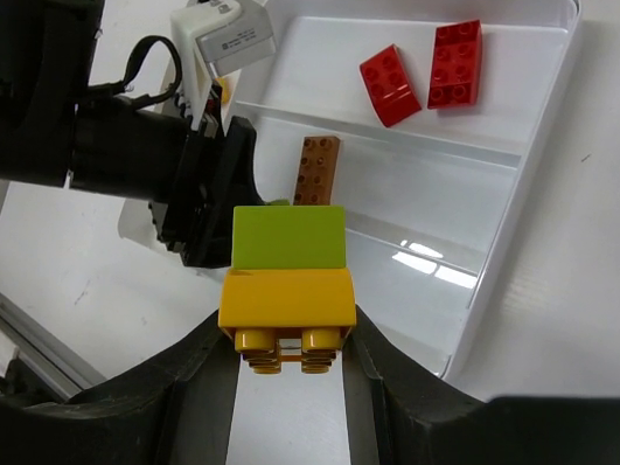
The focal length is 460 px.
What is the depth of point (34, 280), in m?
0.632
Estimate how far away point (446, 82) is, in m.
0.332
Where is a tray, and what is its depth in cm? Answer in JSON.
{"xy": [432, 188], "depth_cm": 34.5}
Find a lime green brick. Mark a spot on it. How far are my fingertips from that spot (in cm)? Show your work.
Where the fingertips would meet: pixel (291, 313), depth ≈ 14.9 cm
Lime green brick: pixel (277, 237), depth ≈ 12.7 cm
Forward = object depth − fingertip depth = 12.7 − 14.9 = -2.2 cm
Right of the fingertips ≈ -0.3 cm
Down from the fingertips ≈ -2.4 cm
Total distance = √(forward² + right² + down²) = √((-2.2)² + (-0.3)² + (-2.4)²) = 3.3 cm
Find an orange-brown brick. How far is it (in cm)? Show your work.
Location: (320, 152)
Edge pixels: (300, 168), (335, 173)
Size in the image = √((335 − 300)² + (173 − 168)²) = 35 px
Real size ≈ 3.2 cm
Distance = focal length × real size / size in the image = 460 × 3.2 / 35 = 42.1 cm
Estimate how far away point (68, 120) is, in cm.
23.8
